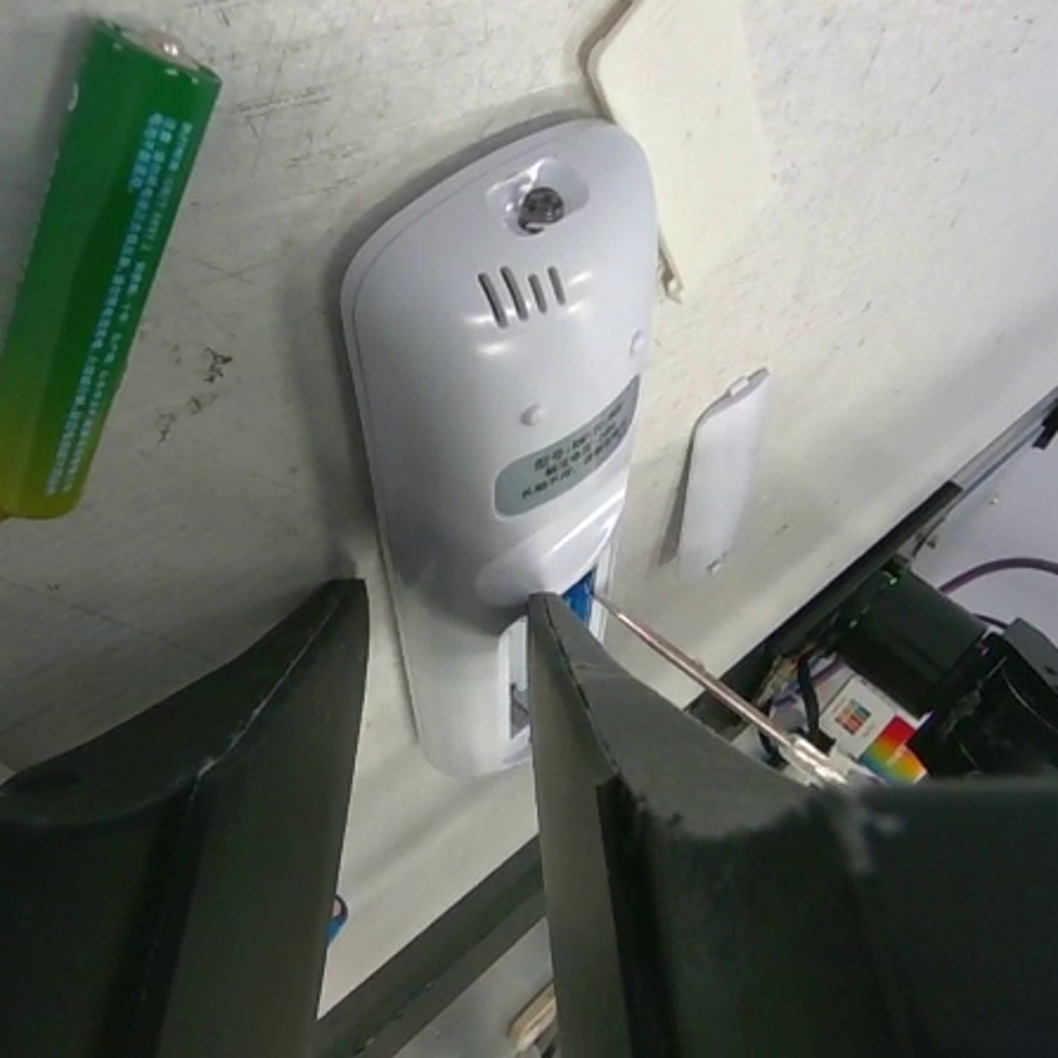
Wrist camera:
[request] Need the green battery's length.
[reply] 4.3 centimetres.
